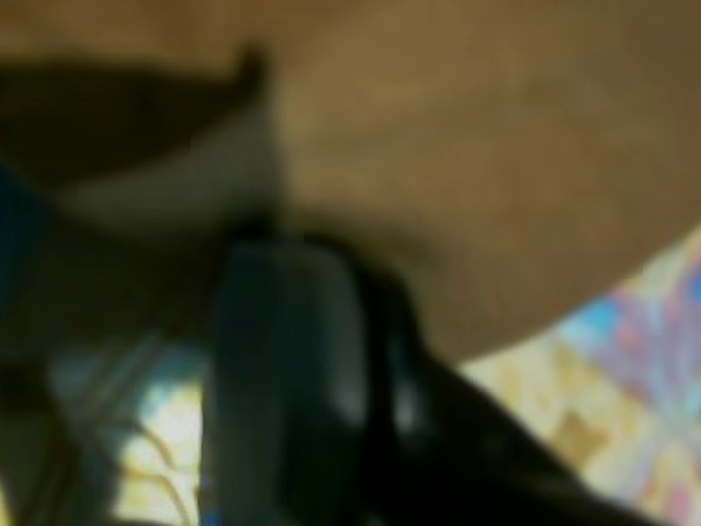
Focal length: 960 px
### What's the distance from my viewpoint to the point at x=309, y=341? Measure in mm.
88

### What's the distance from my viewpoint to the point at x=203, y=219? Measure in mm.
122

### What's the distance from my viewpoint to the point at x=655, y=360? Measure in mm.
150

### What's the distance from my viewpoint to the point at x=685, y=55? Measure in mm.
137

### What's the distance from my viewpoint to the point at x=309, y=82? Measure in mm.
127

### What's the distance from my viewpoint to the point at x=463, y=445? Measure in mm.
87

